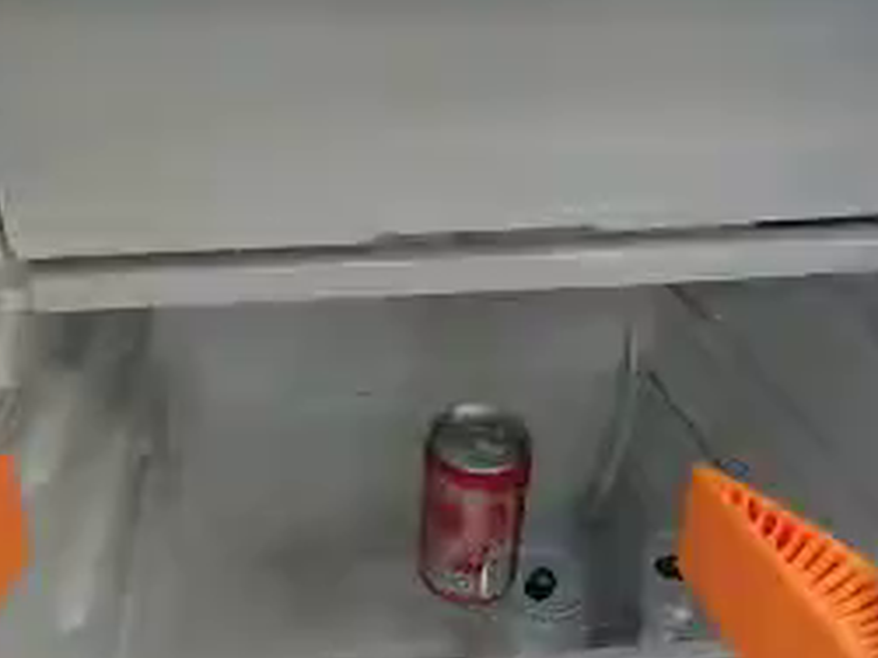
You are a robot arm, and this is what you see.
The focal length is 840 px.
Q: How long is the red can at (480, 449)? Round it. Don't use digits.
A: Eleven centimetres
Q: Find the depth of the red can at (480, 449). Round it. Don't use digits.
A: Forty-four centimetres
Q: Not the length, the width: how wide is the red can at (480, 449)? Round it. Don't use digits.
A: Five centimetres
